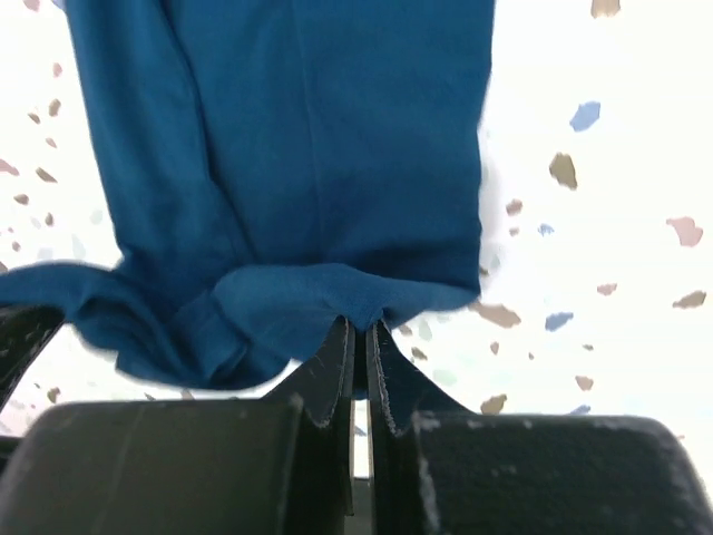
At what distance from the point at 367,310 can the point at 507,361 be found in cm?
14.1

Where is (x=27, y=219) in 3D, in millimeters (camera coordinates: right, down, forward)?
(-242, -40, 310)

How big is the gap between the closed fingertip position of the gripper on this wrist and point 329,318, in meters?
0.014

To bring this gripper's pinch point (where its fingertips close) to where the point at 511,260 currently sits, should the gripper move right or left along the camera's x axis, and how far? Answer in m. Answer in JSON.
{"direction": "right", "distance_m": 0.078}

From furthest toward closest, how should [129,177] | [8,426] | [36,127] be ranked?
[8,426] → [36,127] → [129,177]

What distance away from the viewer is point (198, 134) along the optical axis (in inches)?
9.70

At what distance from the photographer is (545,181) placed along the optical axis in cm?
21.4

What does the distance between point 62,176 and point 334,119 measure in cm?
19.9

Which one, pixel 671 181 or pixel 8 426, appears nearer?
pixel 671 181

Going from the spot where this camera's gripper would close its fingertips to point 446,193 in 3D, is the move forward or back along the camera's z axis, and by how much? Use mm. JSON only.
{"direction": "forward", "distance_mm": 72}

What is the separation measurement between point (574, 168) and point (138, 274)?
10.01 inches

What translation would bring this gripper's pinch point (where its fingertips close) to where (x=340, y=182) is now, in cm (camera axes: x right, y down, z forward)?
(-1.2, -6.7, 8.3)

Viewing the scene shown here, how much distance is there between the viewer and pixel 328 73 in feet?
0.720

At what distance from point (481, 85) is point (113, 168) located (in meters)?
0.217

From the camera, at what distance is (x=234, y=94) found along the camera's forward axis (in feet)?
0.780

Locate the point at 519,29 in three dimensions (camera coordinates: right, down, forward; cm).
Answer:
(7.0, -11.2, 19.8)

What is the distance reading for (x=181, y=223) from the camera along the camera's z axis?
26.5cm

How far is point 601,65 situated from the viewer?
0.636 feet

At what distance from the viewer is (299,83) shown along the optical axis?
22.6 centimetres

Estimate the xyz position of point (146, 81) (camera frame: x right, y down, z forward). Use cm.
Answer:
(-12.3, -10.8, 24.4)

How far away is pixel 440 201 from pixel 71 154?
0.791 feet

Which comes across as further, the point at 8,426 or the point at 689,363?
the point at 8,426

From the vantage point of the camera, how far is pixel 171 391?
0.325 meters

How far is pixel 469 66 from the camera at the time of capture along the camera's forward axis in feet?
0.675

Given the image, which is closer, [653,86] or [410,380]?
[410,380]

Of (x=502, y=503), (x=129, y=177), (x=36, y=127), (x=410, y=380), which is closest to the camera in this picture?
(x=502, y=503)

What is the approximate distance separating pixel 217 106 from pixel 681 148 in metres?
0.233
